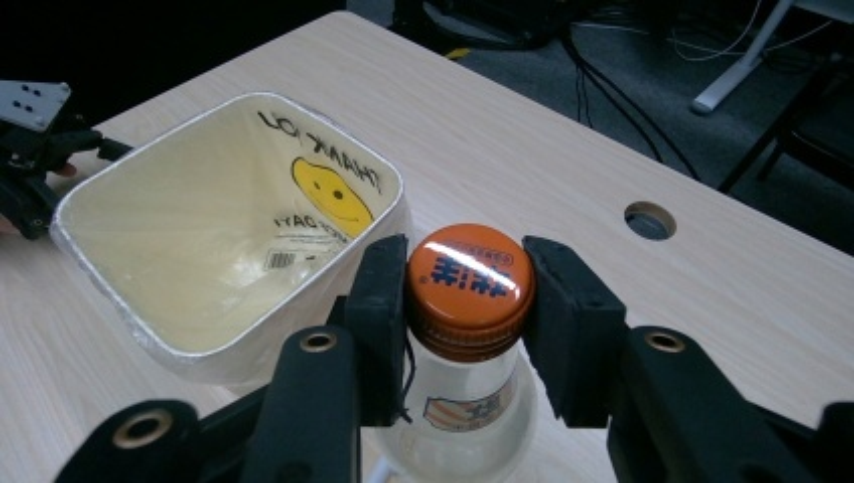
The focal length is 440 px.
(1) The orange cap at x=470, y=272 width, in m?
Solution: For the orange cap at x=470, y=272, the width is 0.025 metres.
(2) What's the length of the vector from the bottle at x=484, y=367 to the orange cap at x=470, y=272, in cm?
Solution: A straight line from the bottle at x=484, y=367 to the orange cap at x=470, y=272 would be 2.1 centimetres long.
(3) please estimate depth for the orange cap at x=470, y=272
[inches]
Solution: The depth of the orange cap at x=470, y=272 is 3.6 inches.
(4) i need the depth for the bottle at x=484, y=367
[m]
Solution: In camera coordinates, the bottle at x=484, y=367 has a depth of 0.093 metres.
